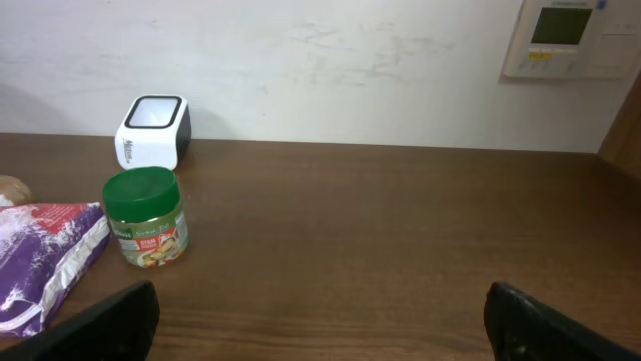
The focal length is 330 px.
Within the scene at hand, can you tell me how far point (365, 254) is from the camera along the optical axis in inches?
14.32

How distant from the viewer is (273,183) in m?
0.493

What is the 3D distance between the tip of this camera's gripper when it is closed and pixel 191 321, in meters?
0.233

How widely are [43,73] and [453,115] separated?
74.4 centimetres

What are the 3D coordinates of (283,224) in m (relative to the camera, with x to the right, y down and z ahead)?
(-0.042, 0.056, 0.406)

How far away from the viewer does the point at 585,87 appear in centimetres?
58.2

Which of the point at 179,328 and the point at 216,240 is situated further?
the point at 216,240

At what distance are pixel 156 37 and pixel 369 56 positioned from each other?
0.359 m

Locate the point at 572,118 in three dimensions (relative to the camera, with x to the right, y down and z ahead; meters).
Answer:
(0.485, -0.115, 0.612)

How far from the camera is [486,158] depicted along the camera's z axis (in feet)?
1.982

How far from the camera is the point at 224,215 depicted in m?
0.418

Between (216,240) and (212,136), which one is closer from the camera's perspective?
(216,240)

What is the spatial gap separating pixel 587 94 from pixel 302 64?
0.522 m

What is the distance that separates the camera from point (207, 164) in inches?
21.21

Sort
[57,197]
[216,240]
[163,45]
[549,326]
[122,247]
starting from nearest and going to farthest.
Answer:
[549,326] < [122,247] < [216,240] < [57,197] < [163,45]

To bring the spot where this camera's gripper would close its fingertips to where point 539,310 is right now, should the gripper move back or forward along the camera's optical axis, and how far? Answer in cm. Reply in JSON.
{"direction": "back", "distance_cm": 2.2}

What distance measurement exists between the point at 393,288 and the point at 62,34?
0.648 metres

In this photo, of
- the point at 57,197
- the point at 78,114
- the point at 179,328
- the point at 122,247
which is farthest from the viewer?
the point at 78,114

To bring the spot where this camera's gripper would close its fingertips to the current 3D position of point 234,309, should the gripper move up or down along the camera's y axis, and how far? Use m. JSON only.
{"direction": "down", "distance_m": 0.082}

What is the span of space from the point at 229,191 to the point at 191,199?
0.053 meters

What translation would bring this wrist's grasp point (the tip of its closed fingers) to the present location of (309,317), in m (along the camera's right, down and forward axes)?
(-0.007, 0.088, 0.195)

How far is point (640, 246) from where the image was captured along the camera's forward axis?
0.401 m

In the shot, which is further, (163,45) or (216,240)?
(163,45)

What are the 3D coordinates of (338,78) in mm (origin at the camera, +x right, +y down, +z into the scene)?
(36, -178, 574)

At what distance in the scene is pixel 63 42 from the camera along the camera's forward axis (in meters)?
0.543

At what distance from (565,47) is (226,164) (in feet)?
1.978

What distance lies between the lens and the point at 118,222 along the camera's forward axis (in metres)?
0.300
